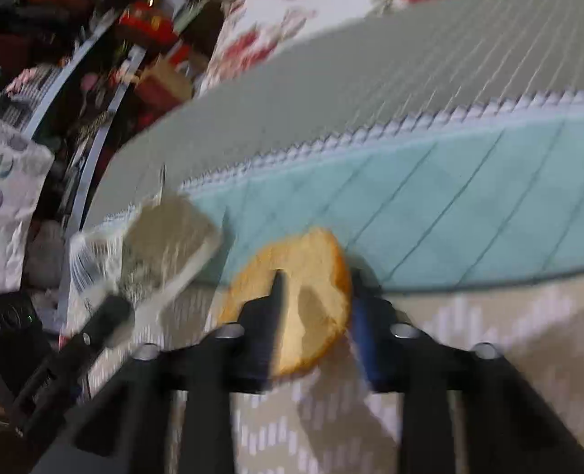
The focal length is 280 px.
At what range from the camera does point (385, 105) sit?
0.506 feet

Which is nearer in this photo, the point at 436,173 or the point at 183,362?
the point at 183,362

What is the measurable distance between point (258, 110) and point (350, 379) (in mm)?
224

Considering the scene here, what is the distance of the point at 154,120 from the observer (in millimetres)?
1403

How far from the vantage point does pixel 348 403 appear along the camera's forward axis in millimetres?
115

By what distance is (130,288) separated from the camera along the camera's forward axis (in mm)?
160

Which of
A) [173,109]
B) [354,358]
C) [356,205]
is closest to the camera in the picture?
[354,358]

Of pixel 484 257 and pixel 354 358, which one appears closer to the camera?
pixel 484 257

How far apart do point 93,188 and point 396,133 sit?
132.3 cm

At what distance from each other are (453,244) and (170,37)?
6.547 feet

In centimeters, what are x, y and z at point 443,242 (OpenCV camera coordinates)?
(6.8, 0.4, 11.3)

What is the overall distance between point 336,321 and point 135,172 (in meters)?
0.427

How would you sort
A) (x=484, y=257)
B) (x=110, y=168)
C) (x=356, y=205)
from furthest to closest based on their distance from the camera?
(x=110, y=168) → (x=356, y=205) → (x=484, y=257)

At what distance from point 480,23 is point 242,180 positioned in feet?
0.741

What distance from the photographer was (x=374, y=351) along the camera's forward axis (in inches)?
2.95

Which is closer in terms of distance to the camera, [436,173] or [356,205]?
[436,173]

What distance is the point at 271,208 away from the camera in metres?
0.183

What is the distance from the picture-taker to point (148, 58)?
1415 millimetres

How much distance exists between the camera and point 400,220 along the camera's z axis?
0.128 meters

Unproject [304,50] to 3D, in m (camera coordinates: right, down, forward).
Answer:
(0.009, -0.185, 0.233)

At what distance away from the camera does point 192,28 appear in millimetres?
1289

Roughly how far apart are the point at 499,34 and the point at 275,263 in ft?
0.704

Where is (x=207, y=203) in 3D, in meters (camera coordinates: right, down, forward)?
(-0.073, -0.028, 0.230)
